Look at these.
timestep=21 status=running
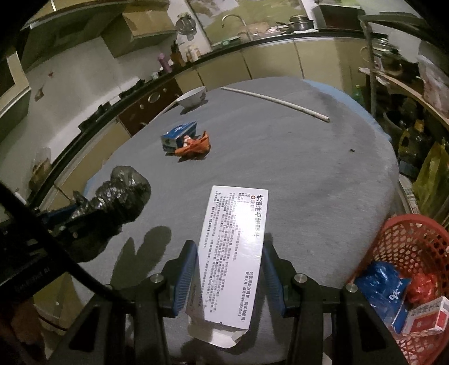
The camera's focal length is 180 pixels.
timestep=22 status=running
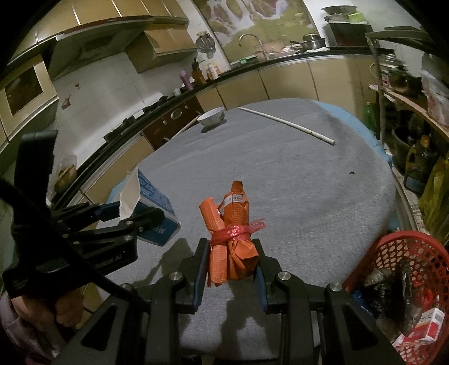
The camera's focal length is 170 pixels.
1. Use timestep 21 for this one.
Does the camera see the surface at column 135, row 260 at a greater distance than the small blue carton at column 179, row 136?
No
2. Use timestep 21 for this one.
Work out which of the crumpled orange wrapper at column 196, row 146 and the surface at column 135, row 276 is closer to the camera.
surface at column 135, row 276
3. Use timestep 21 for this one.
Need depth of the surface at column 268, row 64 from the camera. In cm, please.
114.2
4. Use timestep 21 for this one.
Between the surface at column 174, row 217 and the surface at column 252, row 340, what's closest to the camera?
surface at column 252, row 340
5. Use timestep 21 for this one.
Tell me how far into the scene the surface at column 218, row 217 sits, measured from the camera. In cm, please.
12.6
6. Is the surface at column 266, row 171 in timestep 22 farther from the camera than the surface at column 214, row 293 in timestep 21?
Yes
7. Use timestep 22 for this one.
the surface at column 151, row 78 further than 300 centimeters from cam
No
